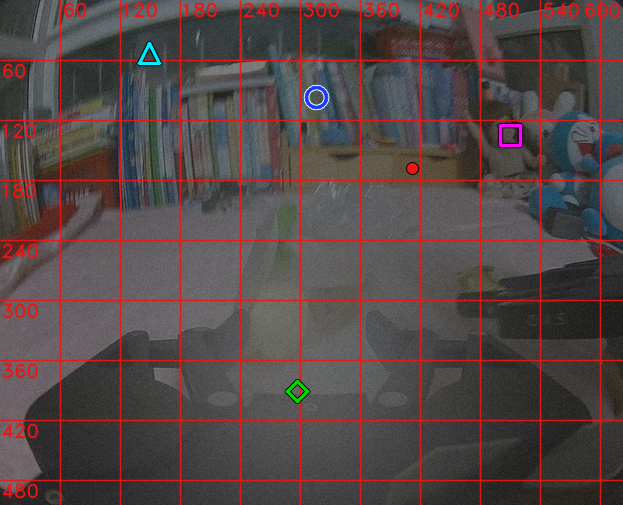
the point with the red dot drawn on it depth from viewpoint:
64 cm
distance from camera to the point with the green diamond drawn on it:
15 cm
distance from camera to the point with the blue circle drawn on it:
61 cm
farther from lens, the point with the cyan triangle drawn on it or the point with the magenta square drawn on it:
the point with the cyan triangle drawn on it
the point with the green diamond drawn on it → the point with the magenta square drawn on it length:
68 cm
